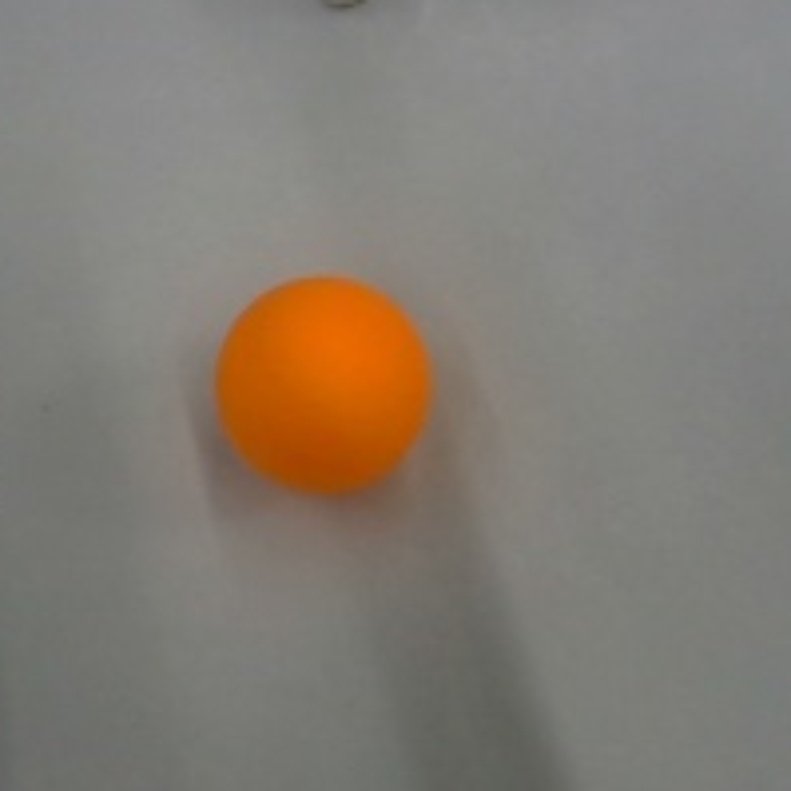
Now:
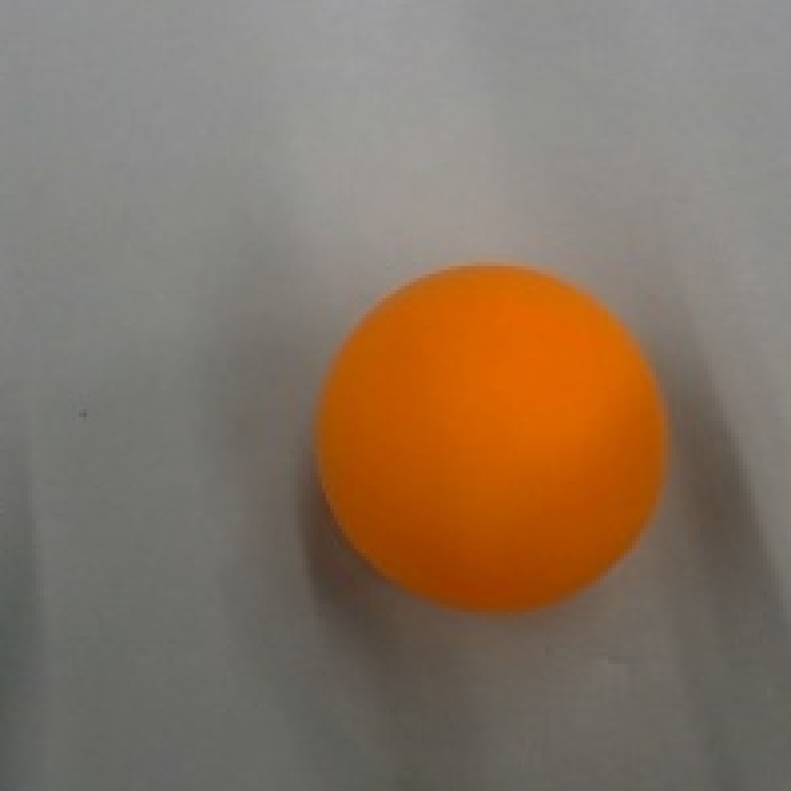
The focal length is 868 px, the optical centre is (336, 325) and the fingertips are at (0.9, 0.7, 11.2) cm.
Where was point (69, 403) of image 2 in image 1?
[33, 400]
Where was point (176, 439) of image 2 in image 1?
[114, 424]
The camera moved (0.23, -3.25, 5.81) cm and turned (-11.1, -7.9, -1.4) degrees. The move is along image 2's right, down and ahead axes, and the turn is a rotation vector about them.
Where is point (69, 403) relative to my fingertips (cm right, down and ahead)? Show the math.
Same point in image 1: (33, 400)
Lens distortion: small
Without the rotation = (33, 400) rotated by (11.1, 7.9, 1.4) degrees = (162, 226)
Disparity in y = 226 − 403 = -177 px
Pixels from centre = 226 − 325 = -99 px
Depth = (focal length × move down − pixels from centre × move ahead) ÷ disparity = (868 × (-3.25) − (-99) × 5.81) ÷ (-177) = (-2821 − (-575.19)) ÷ (-177) = -2245.81 ÷ (-177) = 12.7 cm
Right of the camera = (x − centre x) × depth ÷ focal length = (69 − 336) × 12.7 ÷ 868 = -3.9 cm
Down from the camera = (y − centre y) × depth ÷ focal length = (403 − 325) × 12.7 ÷ 868 = 1.1 cm
Offset = (right, down, depth) − fingertips = (-3.9, 1.1, 12.7) − (0.9, 0.7, 11.2) = (-4.8, 0.4, 1.5) cm
Would closing now pinch that exact spot? maybe
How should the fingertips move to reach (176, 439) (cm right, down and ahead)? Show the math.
Same point in image 1: (114, 424)
Lens distortion: small
Without the rotation = (114, 424) rotated by (11.1, 7.9, 1.4) degrees = (238, 251)
Disparity in y = 251 − 439 = -188 px
Pixels from centre = 251 − 325 = -74 px
Depth = (focal length × move down − pixels from centre × move ahead) ÷ disparity = (868 × (-3.25) − (-74) × 5.81) ÷ (-188) = (-2821 − (-429.94)) ÷ (-188) = -2391.06 ÷ (-188) = 12.7 cm
Right of the camera = (x − centre x) × depth ÷ focal length = (176 − 336) × 12.7 ÷ 868 = -2.3 cm
Down from the camera = (y − centre y) × depth ÷ focal length = (439 − 325) × 12.7 ÷ 868 = 1.7 cm
Offset = (right, down, depth) − fingertips = (-2.3, 1.7, 12.7) − (0.9, 0.7, 11.2) = (-3.2, 1.0, 1.5) cm
Would closing now pinch that exact spot? maybe
